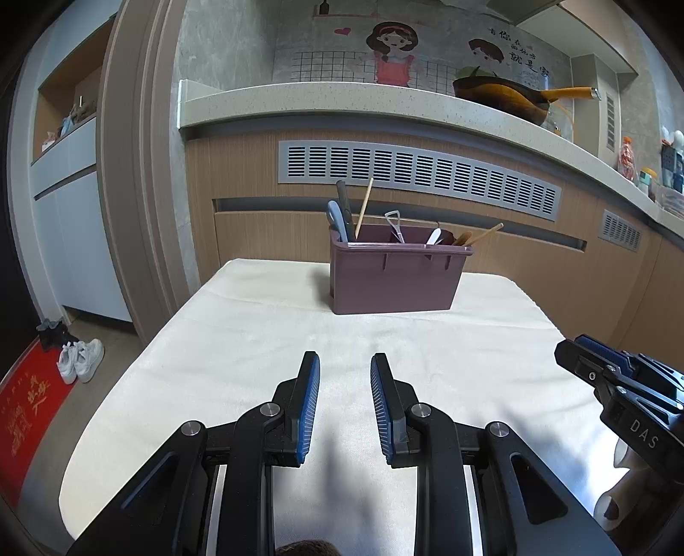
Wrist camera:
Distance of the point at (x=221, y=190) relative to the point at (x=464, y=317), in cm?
48.5
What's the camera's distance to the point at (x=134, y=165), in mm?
296
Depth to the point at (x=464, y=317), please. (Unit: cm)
36.1
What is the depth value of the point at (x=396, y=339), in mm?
313
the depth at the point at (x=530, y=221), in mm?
439
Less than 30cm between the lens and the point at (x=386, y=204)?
Nope
